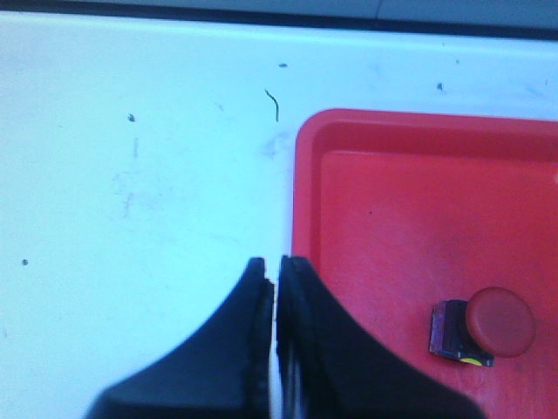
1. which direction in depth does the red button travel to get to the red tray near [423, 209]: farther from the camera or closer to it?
Farther.
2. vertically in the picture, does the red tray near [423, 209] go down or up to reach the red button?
Down.
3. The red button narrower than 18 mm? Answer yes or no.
No.
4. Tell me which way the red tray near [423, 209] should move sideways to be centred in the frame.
Left.
